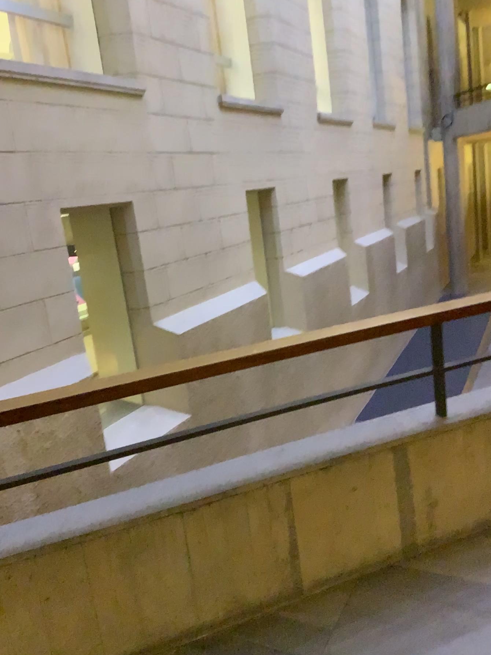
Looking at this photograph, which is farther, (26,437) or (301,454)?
(26,437)

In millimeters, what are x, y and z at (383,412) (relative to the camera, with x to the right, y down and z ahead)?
(556, 344, 2368)

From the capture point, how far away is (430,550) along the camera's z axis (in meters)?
2.32

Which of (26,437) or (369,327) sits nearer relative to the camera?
(369,327)

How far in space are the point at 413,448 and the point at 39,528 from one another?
136cm

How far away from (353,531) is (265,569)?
0.36 m

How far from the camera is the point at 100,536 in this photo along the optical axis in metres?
1.86

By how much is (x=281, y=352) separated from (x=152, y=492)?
0.66 meters

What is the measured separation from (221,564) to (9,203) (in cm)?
361

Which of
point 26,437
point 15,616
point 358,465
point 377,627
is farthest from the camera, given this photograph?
point 26,437

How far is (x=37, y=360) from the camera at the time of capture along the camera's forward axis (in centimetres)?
480

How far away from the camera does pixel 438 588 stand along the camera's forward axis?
210cm

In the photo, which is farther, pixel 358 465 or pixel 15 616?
pixel 358 465

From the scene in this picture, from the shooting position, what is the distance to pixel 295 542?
211 cm

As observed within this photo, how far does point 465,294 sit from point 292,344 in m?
0.81

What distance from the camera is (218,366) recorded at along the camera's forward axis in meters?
1.96

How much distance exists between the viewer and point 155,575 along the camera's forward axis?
1934 mm

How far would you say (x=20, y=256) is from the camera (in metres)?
4.69

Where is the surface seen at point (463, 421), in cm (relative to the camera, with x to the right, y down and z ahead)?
(87, 37, 235)

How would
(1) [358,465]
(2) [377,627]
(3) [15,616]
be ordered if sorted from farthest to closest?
(1) [358,465] → (2) [377,627] → (3) [15,616]

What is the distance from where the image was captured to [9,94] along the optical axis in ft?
14.7

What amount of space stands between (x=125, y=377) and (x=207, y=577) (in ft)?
2.45

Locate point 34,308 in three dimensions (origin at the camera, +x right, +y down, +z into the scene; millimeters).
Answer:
(-1740, -157, 4795)
